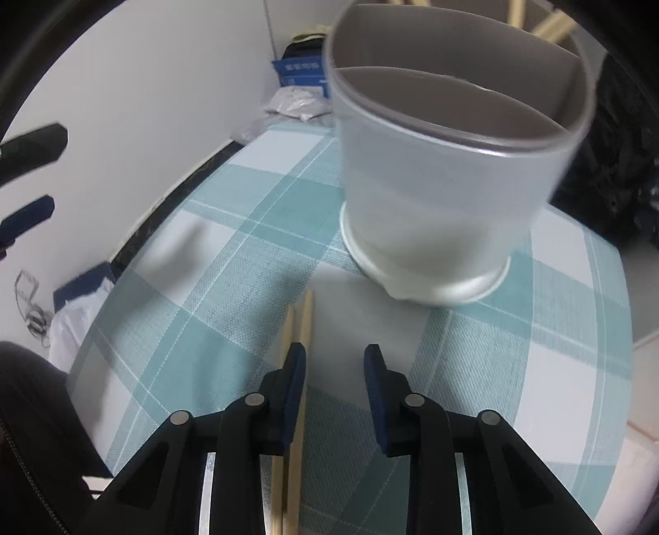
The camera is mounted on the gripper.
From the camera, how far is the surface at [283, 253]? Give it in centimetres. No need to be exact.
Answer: Depth: 16 centimetres.
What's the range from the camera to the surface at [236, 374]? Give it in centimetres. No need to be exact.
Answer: About 13 centimetres.
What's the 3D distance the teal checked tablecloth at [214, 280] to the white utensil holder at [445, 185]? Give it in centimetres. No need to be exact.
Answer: Estimated: 15 centimetres.
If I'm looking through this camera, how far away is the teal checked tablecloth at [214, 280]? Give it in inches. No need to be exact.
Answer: Around 6 inches.
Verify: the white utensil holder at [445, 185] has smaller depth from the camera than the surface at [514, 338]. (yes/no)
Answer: Yes
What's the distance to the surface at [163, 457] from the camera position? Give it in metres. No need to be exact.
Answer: Close to 0.05 metres.
